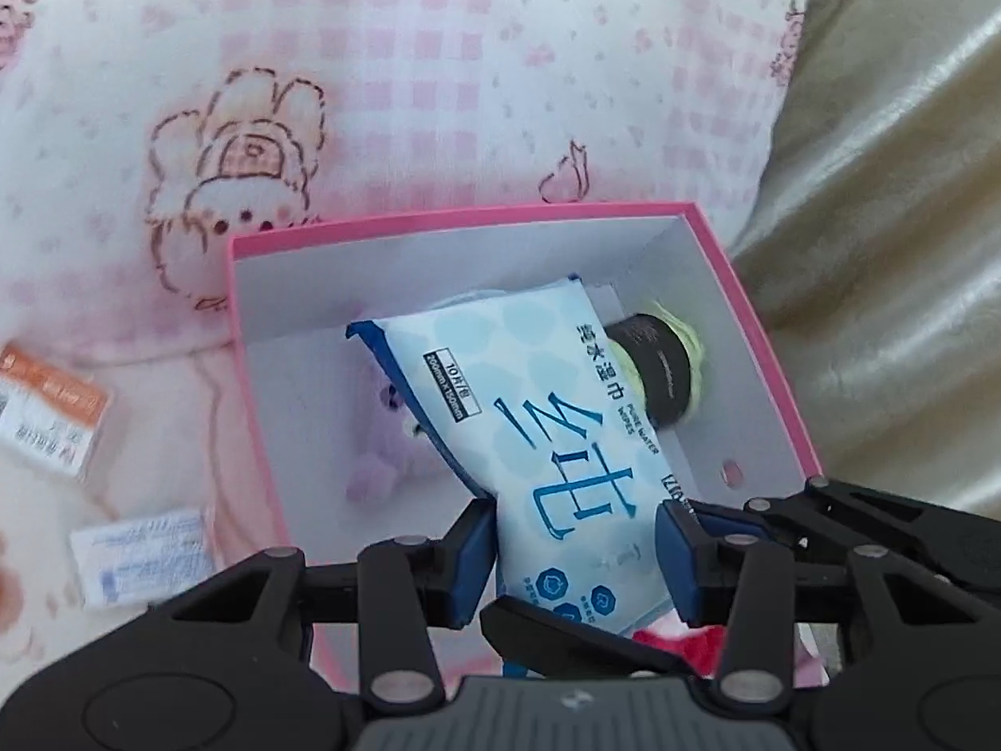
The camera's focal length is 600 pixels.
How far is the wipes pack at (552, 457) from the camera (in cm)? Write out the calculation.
Physical span ≈ 9.9 cm
Endpoints: (461, 303), (649, 621)
Span in pixels = √((649 − 461)² + (621 − 303)²) = 369 px
Distance = focal length × physical span / span in pixels = 600 × 9.9 / 369 = 16.1 cm
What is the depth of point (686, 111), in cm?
39.6
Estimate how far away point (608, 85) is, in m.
0.350
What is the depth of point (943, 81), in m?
0.485
